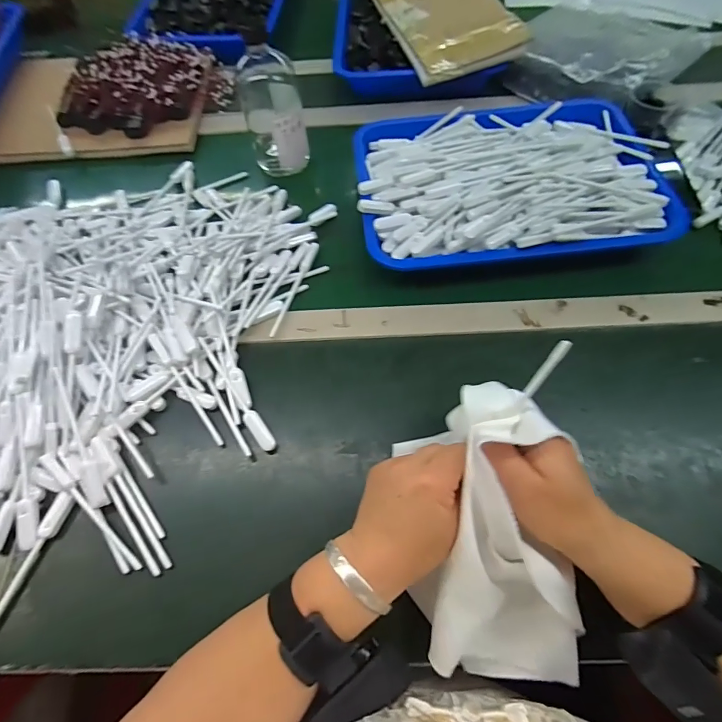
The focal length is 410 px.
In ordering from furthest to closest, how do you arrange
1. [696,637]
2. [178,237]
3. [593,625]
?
1. [178,237]
2. [593,625]
3. [696,637]

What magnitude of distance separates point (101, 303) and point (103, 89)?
0.42 metres

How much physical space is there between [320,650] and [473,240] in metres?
0.41

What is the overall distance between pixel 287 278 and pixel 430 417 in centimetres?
23.3

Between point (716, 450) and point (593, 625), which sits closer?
point (593, 625)

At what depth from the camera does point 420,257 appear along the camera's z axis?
0.47 m

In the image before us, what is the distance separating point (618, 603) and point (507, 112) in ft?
1.93

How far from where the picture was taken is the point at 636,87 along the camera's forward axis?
1.930ft

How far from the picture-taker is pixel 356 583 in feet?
0.90

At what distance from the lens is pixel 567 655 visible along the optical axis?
0.31 metres

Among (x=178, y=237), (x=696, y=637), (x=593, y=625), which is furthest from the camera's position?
(x=178, y=237)

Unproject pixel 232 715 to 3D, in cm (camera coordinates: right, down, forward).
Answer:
(-8.5, 23.3, 27.2)

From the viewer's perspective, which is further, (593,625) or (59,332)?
(59,332)

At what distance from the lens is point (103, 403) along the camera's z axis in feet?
1.32

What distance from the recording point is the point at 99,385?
40.9 centimetres

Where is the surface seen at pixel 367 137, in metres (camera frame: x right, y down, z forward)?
(0.010, -0.311, 0.576)

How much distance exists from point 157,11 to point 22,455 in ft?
2.74

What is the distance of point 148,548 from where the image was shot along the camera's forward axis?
0.36m

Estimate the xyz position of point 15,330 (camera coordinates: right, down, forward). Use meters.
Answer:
(-0.359, -0.032, 0.429)

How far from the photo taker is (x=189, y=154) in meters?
0.64

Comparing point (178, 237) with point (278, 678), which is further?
point (178, 237)

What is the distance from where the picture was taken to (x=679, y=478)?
14.63 inches

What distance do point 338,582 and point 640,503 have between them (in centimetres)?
27.8
